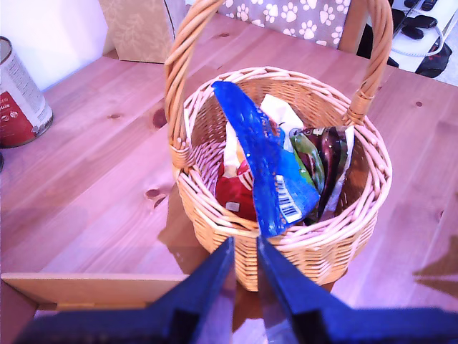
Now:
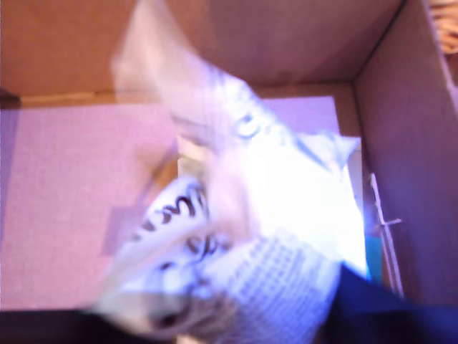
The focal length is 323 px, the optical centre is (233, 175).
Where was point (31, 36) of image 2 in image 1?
[57, 290]
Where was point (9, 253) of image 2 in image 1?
out of view
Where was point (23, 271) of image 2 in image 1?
out of view
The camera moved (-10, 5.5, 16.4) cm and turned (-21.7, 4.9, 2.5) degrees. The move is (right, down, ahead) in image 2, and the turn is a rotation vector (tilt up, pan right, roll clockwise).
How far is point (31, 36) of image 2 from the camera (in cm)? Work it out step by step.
Same point in image 1: (57, 290)
Lens distortion: small
Without the rotation = (57, 290) rotated by (21.7, -4.9, -2.5) degrees = (35, 173)
Disparity in y = 173 − 36 = 137 px
Pixels from centre = 173 − 175 = -2 px
Depth = (focal length × move down − pixels from centre × move ahead) ÷ disparity = (323 × 5.5 − (-2) × 16.4) ÷ 137 = (1776.5 − (-32.8)) ÷ 137 = 1809.3 ÷ 137 = 13.2 cm
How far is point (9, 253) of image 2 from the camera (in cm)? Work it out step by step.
Same point in image 1: out of view, so can't triangulate
Depth ≈ 14.7 cm
